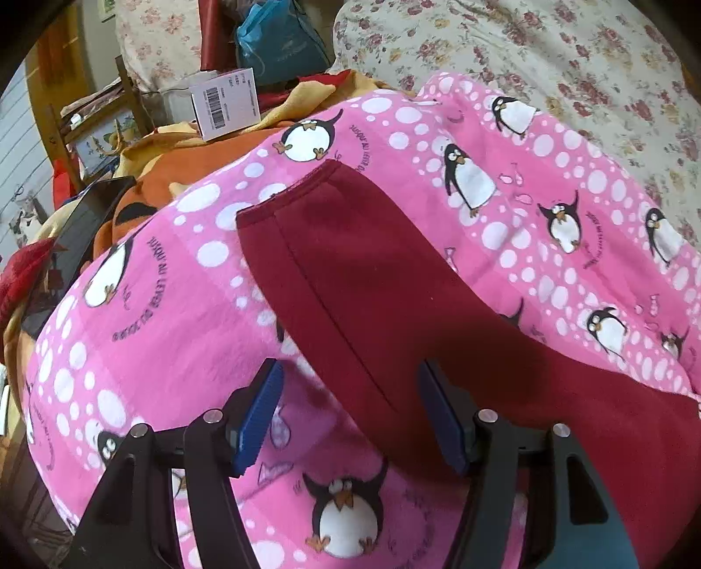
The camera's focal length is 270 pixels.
For this image, determine the depth of the spot at pixel <162, 201>. -> 157 mm
Which one's nearer, the spot at pixel <338, 508> or the spot at pixel <522, 251>? -> the spot at pixel <338, 508>
How far would I have to move to get from the spot at pixel <248, 369> to the spot at pixel <338, 508> in a straight line? -> 82 mm
Taking 400 mm as the threshold, is the spot at pixel <515, 216> beyond it from the camera? Yes or no? -> no
Tell me the distance between the camera and the spot at pixel <210, 144>. -> 182 mm
Judge whether the spot at pixel <245, 263> lies more than 200 mm away from the camera. Yes or no? -> no
What's the distance to the spot at pixel <248, 369> from the camera position? -> 113 mm
How far is it from the spot at pixel <245, 263> over to the spot at pixel <522, 251>? -> 186 mm
